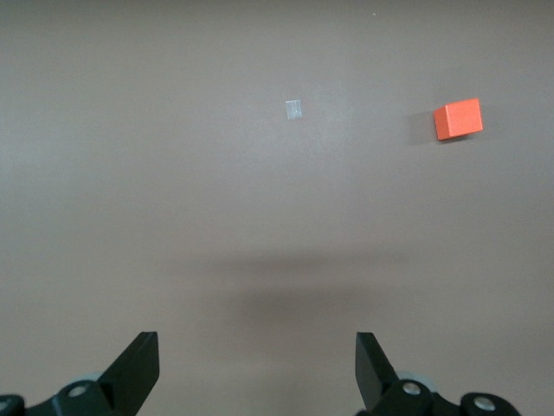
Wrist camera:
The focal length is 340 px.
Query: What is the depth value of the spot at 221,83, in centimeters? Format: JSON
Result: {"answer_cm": 55.9}
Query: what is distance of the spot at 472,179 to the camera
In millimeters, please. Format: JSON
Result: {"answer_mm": 546}
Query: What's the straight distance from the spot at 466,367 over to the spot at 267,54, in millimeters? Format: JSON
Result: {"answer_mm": 631}
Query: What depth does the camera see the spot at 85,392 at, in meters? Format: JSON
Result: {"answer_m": 0.102}
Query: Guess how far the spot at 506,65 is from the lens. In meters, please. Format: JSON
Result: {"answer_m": 0.524}
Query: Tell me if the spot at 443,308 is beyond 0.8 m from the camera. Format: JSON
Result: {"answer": false}
